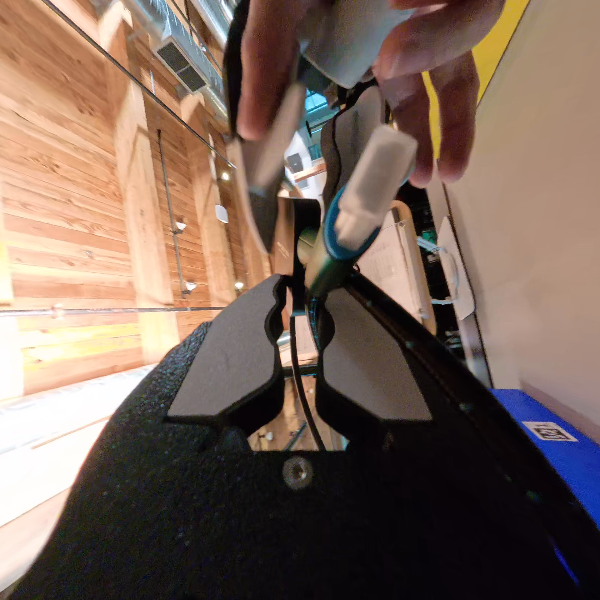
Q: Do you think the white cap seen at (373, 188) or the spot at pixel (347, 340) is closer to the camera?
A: The white cap seen at (373, 188) is nearer.
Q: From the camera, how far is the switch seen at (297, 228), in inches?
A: Maybe 4.6 inches.
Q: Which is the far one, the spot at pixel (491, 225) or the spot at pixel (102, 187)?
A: The more distant is the spot at pixel (102, 187).
